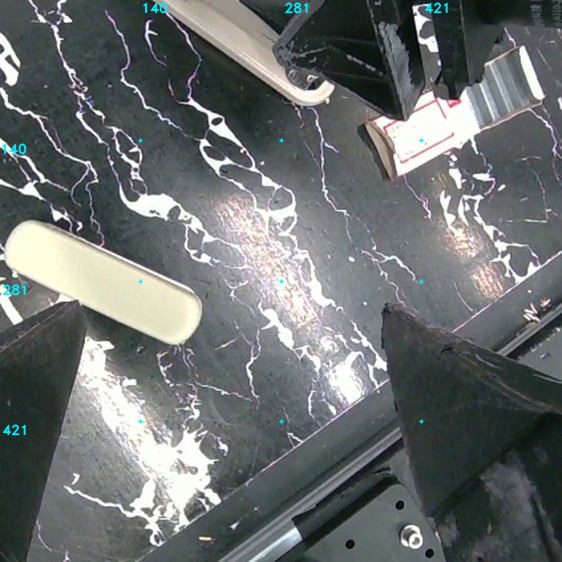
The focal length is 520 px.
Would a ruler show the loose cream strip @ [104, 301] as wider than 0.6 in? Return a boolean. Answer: True
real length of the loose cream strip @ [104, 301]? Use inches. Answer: 4.1 in
